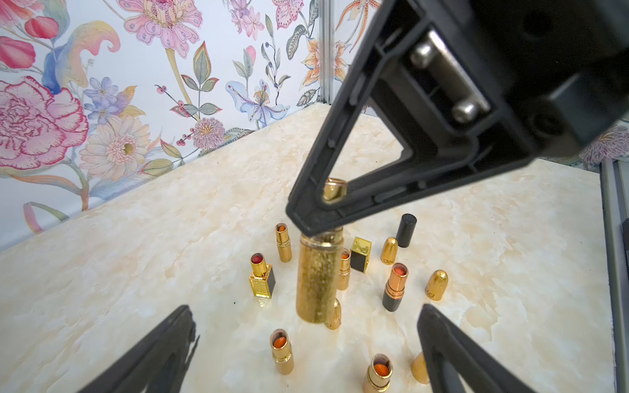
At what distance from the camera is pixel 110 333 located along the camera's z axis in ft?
0.892

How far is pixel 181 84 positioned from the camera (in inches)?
20.00

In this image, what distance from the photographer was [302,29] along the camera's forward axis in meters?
0.706

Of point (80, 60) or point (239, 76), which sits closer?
point (80, 60)

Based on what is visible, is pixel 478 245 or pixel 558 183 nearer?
pixel 478 245

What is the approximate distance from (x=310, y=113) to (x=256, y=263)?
0.589 metres

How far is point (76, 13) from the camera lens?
35.3 centimetres

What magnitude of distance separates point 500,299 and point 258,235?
33.7cm

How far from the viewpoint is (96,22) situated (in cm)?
37.3

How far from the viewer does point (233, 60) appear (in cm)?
57.7

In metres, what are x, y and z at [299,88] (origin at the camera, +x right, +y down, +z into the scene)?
(-0.056, -0.353, 0.786)

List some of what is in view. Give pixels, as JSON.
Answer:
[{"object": "gold lipstick", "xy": [317, 279]}]

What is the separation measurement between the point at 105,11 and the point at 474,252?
2.314ft

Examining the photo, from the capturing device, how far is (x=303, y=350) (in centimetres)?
25.8

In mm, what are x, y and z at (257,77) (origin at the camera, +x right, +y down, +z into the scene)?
(-167, -322, 650)

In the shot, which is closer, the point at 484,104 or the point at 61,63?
the point at 484,104

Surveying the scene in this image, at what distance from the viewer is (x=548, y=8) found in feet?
0.172

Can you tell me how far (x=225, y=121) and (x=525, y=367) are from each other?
2.277ft
